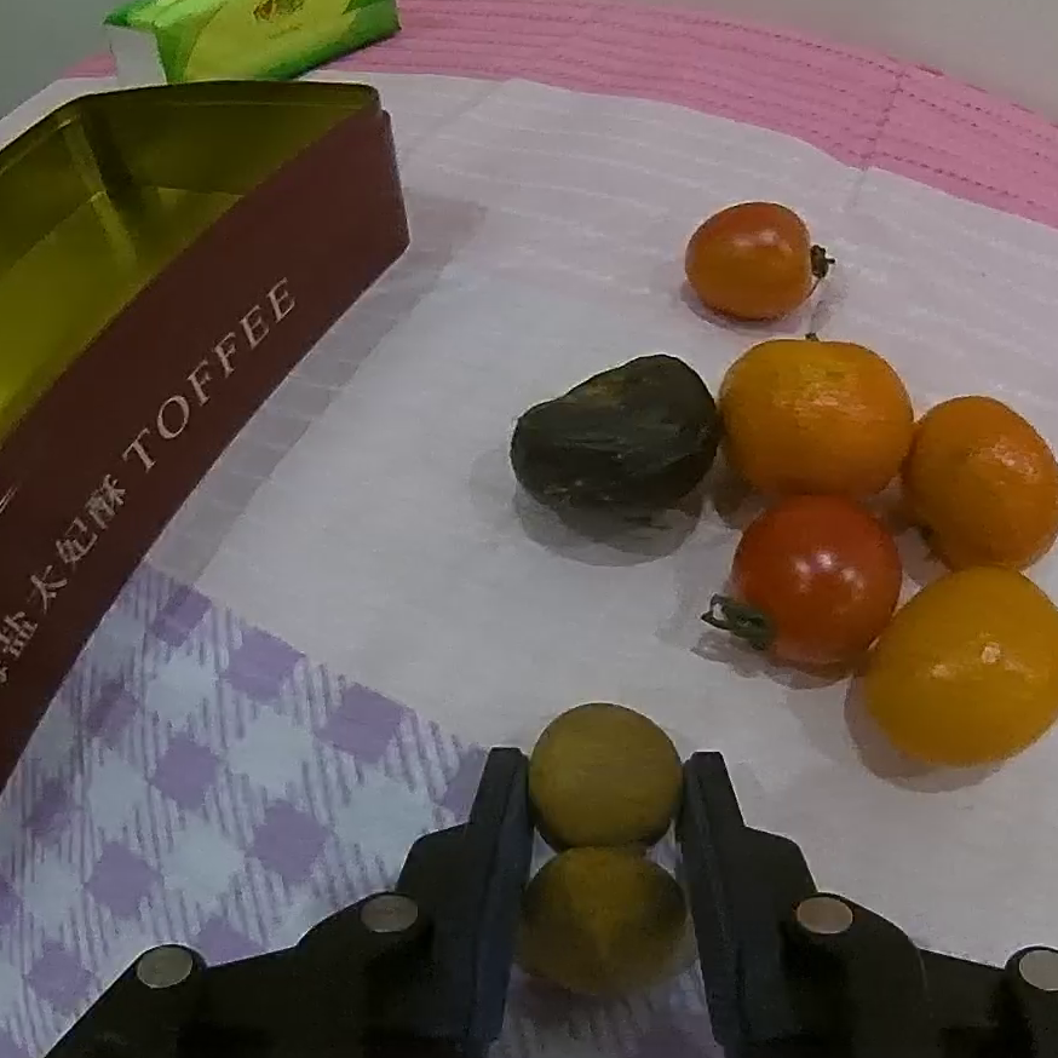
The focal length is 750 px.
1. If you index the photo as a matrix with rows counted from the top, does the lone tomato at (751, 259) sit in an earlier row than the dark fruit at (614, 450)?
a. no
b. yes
b
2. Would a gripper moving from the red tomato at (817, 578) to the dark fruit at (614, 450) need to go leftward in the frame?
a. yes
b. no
a
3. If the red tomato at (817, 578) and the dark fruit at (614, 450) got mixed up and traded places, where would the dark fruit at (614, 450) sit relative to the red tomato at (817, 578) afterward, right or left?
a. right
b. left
a
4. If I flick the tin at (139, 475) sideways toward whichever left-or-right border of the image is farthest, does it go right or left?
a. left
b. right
b
